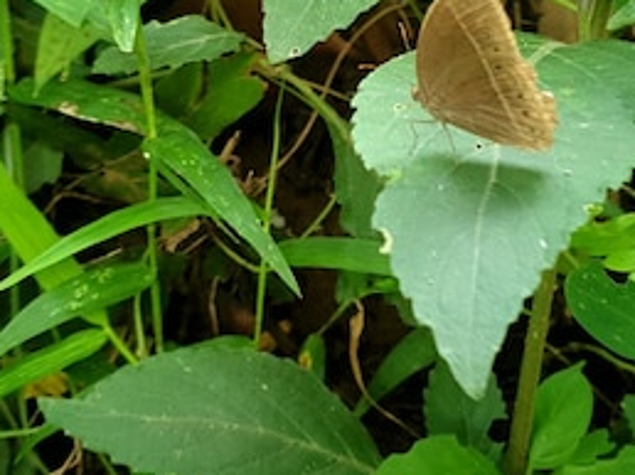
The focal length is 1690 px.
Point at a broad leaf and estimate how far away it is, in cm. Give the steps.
Position in the image: (498, 190)
Edges: (404, 291), (633, 45)
Apparent size = √((633 - 404)² + (291 - 45)²) = 336 px
Real size ≈ 6.1 cm
Distance = focal length × real size / apparent size = 1690 × 6.1 / 336 = 30.7 cm
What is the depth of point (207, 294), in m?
0.448
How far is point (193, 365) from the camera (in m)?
0.378
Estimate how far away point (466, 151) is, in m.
0.319
